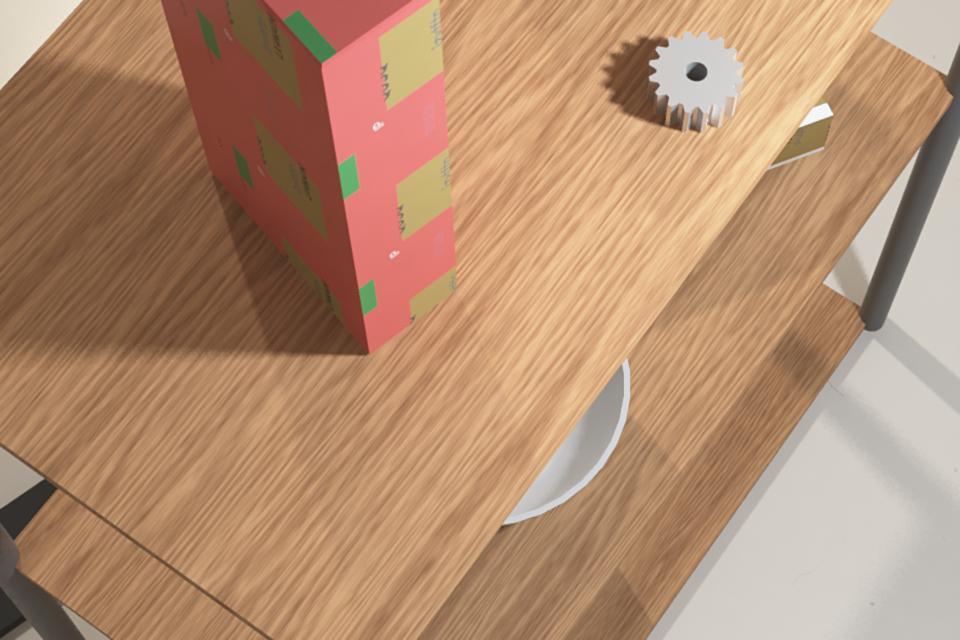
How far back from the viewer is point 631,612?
129.4 centimetres

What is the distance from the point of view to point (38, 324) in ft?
2.363

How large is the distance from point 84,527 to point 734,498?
1.559 ft

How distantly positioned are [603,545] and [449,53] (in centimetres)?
32.2

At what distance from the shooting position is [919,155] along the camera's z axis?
1.167m

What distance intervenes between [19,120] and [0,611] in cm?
61.9

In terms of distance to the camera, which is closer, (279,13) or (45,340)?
(279,13)

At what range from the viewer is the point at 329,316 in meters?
0.720

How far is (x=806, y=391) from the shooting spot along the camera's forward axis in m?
1.351

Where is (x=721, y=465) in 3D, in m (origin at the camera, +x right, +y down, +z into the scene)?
(0.155, 0.093, 1.332)

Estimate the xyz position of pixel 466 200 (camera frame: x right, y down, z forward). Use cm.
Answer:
(-0.5, -4.2, 73.7)

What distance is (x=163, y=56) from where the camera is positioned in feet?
2.503

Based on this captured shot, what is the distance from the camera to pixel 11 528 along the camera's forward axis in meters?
1.322

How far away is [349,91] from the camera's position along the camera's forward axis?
55.7 centimetres

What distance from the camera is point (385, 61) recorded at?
558 mm

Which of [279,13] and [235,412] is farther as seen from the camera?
[235,412]

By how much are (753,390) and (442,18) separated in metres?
0.635

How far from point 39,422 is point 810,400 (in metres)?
0.739

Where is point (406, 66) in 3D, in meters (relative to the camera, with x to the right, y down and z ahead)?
(-0.020, -0.069, 0.568)

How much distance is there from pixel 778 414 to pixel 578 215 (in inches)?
25.15

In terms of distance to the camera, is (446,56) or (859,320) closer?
(446,56)

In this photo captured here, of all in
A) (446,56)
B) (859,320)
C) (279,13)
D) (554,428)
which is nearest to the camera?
(279,13)

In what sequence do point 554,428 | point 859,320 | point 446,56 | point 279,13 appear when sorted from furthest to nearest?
point 859,320, point 446,56, point 554,428, point 279,13
